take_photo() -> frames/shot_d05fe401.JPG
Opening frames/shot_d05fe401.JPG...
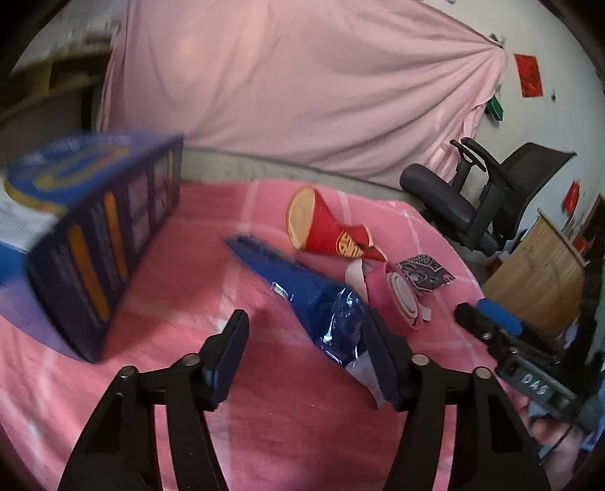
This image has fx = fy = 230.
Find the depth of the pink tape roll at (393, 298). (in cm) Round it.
14
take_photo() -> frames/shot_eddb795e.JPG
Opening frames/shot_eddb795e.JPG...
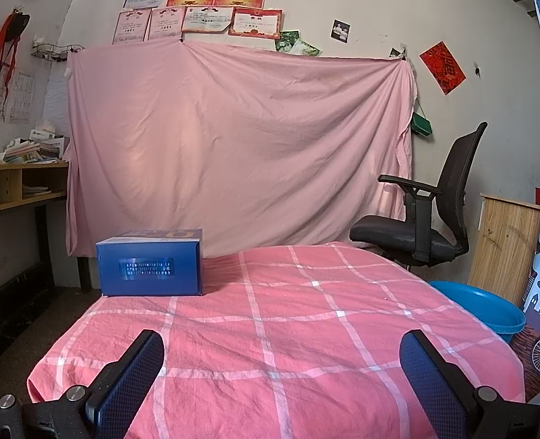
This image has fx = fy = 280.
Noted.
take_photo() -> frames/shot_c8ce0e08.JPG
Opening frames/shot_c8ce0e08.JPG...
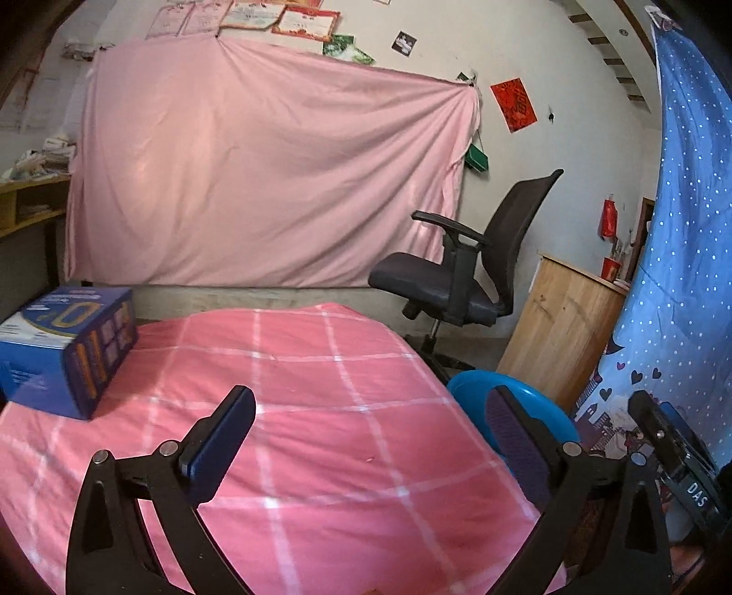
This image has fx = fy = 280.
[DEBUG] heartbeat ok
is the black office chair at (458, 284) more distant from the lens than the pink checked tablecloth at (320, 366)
yes
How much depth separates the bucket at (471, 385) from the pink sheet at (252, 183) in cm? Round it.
51
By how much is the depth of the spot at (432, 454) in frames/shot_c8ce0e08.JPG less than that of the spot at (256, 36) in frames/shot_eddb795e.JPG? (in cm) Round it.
105
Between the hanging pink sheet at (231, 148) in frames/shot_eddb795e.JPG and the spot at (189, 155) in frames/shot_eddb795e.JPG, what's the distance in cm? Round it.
21
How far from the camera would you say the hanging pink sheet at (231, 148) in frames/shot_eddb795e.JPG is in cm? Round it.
134
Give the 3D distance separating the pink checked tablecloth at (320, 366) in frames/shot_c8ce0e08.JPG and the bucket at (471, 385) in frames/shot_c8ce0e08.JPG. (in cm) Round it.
29
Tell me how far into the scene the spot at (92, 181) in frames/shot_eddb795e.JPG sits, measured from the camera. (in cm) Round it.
118
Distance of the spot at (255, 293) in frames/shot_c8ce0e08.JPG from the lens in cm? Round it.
121
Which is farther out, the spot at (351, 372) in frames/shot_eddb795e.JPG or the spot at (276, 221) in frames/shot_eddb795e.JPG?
spot at (276, 221) in frames/shot_eddb795e.JPG
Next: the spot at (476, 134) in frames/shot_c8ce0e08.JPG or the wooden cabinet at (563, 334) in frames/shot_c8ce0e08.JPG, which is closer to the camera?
wooden cabinet at (563, 334) in frames/shot_c8ce0e08.JPG
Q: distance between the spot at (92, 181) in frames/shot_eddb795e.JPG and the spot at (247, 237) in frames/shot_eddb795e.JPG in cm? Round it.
84
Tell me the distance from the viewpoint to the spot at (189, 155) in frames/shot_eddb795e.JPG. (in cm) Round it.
130
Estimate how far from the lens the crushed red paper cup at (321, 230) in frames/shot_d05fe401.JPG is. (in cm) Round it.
16
